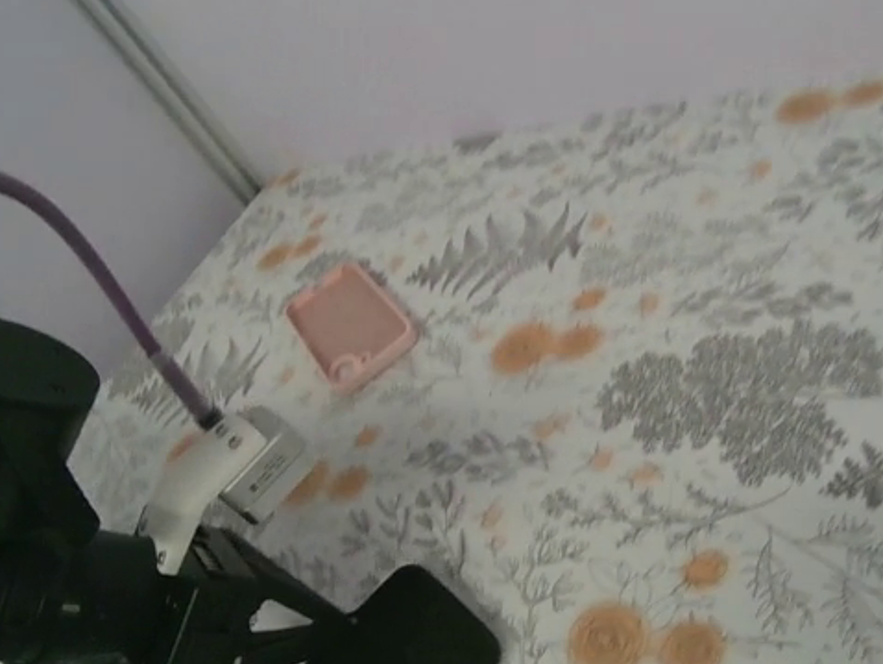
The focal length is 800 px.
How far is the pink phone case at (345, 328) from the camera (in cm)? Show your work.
True size ~ 7.6 cm
Opposite edges: (311, 353), (390, 297)
Size in the image = sqrt((390 - 311)**2 + (353 - 297)**2) = 97 px
Distance = focal length * true size / size in the image = 800 * 7.6 / 97 = 62.7 cm
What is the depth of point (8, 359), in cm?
27.0
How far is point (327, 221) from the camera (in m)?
0.773
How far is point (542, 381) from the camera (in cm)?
49.4
